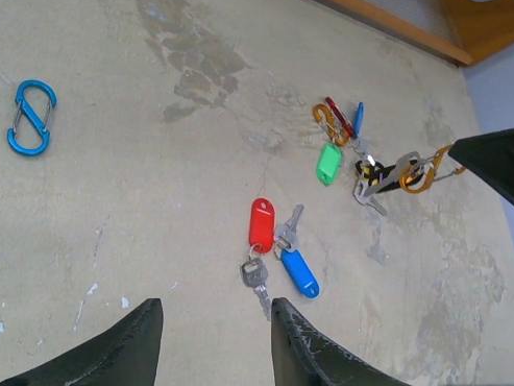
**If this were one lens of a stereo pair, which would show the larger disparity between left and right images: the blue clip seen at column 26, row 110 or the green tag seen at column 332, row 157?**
The blue clip

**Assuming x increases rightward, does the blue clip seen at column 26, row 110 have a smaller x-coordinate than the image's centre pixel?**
Yes

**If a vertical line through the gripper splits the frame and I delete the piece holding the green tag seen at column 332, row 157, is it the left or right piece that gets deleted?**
Right

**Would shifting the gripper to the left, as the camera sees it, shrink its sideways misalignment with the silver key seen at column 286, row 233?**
No

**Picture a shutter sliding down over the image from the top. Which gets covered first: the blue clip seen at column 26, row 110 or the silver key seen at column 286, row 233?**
The blue clip

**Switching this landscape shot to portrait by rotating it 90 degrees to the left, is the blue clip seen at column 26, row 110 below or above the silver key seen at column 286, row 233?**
Below

